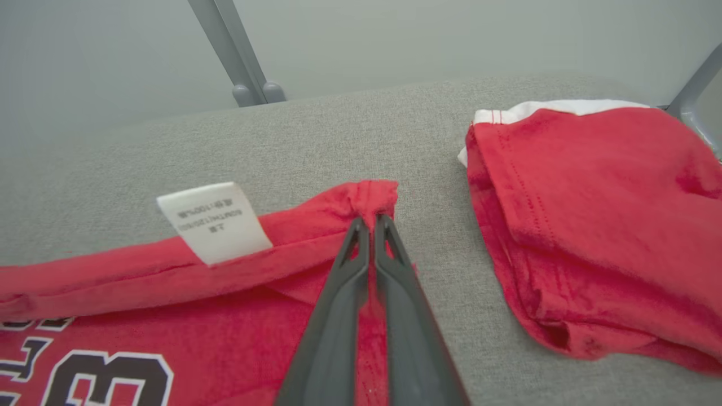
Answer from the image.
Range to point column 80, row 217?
22.6 centimeters
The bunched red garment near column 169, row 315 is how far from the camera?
16.3 centimeters
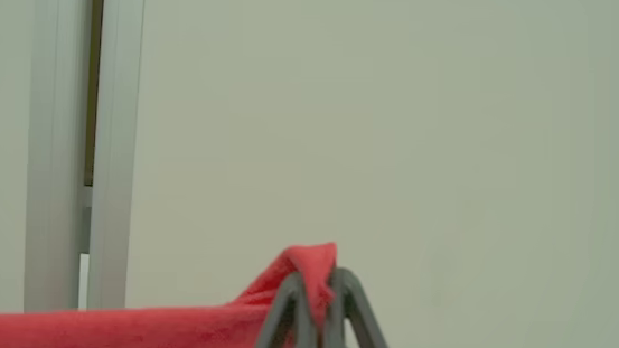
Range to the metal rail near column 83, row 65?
44.3 centimeters
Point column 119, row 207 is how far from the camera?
42.4 centimeters
